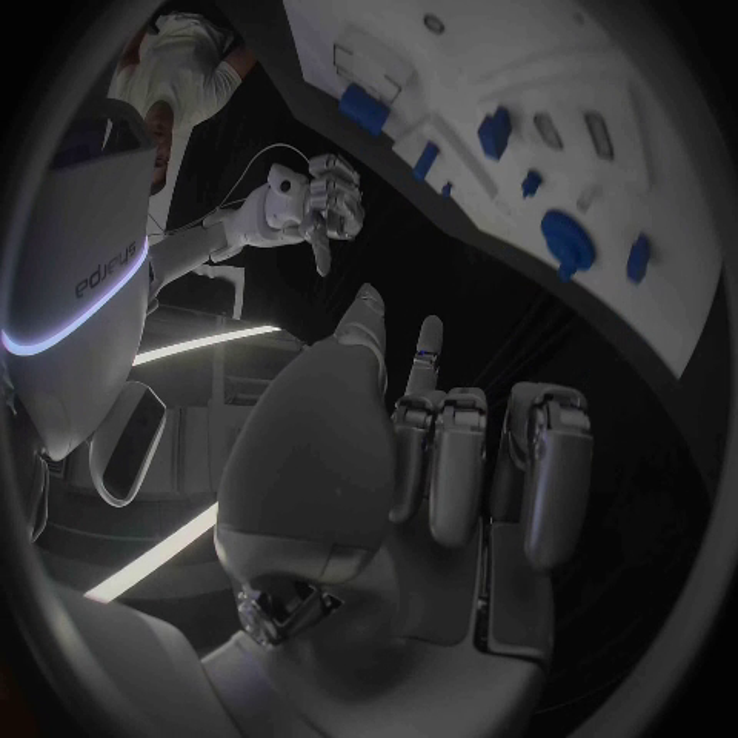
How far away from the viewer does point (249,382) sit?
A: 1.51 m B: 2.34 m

B

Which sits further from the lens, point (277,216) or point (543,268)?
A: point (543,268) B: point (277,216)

B

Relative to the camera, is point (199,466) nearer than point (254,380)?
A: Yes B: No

A

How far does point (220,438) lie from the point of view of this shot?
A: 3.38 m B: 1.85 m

B

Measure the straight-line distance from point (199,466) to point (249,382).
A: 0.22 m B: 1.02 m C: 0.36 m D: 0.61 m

B

